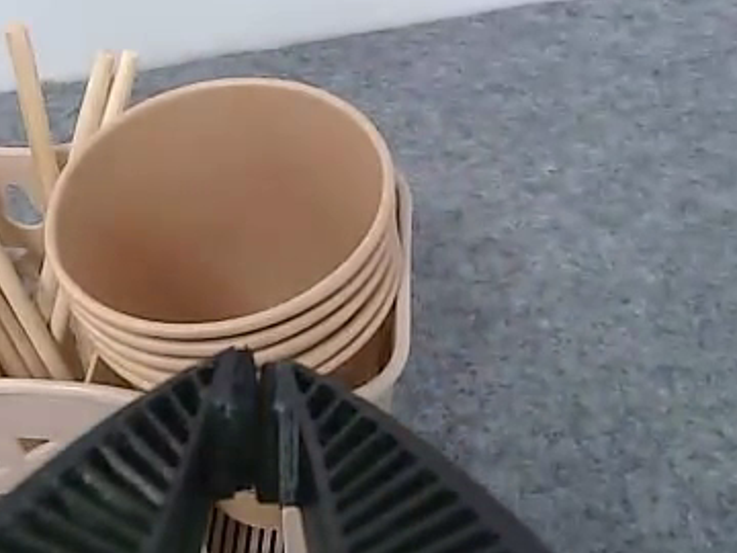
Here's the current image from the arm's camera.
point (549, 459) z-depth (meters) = 0.340
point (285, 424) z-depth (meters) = 0.118
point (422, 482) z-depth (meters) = 0.104
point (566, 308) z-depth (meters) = 0.375
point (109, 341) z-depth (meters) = 0.184
